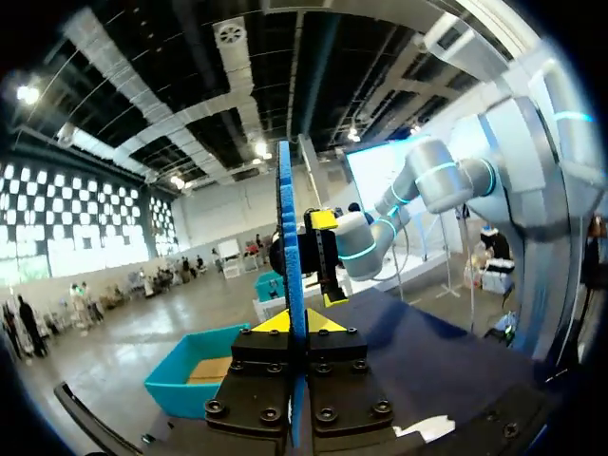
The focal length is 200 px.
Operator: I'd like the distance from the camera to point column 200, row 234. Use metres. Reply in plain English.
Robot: Point column 200, row 234 has a depth from the camera of 8.25 meters.
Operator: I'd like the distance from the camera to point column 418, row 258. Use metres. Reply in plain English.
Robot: Point column 418, row 258 has a depth from the camera of 3.07 meters.
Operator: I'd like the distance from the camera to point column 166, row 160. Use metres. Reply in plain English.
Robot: Point column 166, row 160 has a depth from the camera of 6.56 meters.
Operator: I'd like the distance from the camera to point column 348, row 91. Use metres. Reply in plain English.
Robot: Point column 348, row 91 has a depth from the camera of 5.43 meters.
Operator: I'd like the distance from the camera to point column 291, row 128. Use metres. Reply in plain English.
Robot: Point column 291, row 128 has a depth from the camera of 7.29 meters.
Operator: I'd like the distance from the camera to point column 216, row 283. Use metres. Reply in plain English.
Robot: Point column 216, row 283 has a depth from the camera of 6.75 meters.
